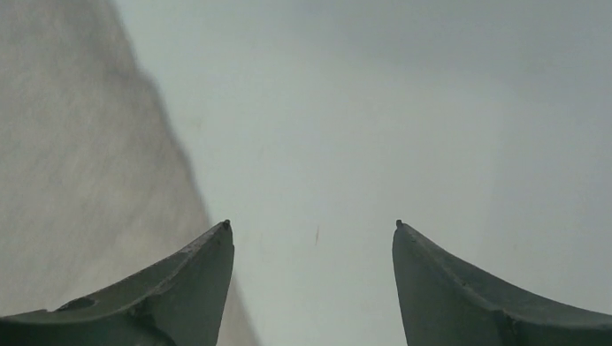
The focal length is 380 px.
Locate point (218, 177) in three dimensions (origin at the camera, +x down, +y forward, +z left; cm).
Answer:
(0.4, 27.1, 6.1)

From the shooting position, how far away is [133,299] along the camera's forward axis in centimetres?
7.7

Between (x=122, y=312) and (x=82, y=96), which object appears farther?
(x=82, y=96)

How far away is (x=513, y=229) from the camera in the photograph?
28.7 cm

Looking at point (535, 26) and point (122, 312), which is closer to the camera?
point (122, 312)

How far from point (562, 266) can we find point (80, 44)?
39.1cm

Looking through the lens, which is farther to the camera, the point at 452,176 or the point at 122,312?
the point at 452,176

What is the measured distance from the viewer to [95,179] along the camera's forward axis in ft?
0.866

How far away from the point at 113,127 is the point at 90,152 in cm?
2.3

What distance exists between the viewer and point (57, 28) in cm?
26.4

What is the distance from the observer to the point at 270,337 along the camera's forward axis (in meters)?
0.271

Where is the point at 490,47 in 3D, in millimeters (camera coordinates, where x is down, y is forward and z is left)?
(-95, 288, -140)

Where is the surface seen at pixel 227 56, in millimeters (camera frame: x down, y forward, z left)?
(-81, 272, 55)

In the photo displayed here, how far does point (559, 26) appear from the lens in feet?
0.959

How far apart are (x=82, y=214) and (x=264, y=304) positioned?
0.461 feet

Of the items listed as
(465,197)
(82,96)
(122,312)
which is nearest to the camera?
(122,312)

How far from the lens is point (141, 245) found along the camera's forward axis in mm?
266

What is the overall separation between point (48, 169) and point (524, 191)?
346 millimetres

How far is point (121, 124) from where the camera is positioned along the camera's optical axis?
266 mm

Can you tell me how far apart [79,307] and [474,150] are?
0.276m

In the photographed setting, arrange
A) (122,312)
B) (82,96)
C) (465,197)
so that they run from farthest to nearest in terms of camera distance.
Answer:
(465,197), (82,96), (122,312)

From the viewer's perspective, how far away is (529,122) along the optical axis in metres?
0.289
